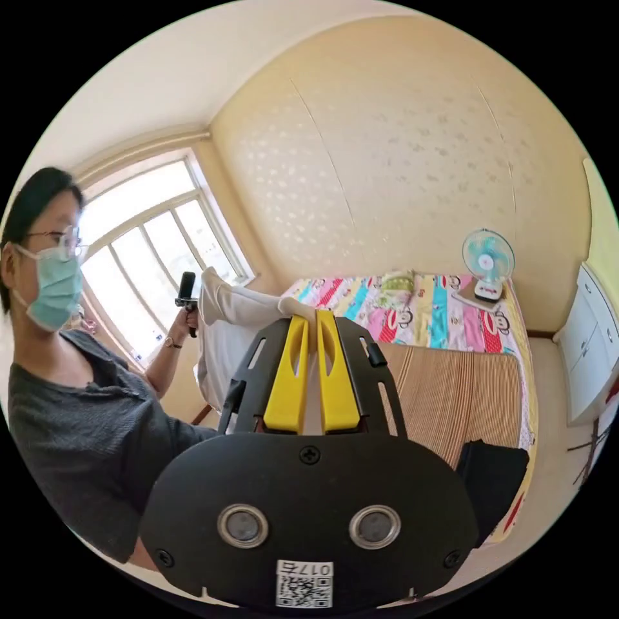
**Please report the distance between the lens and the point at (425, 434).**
~58.8 cm.

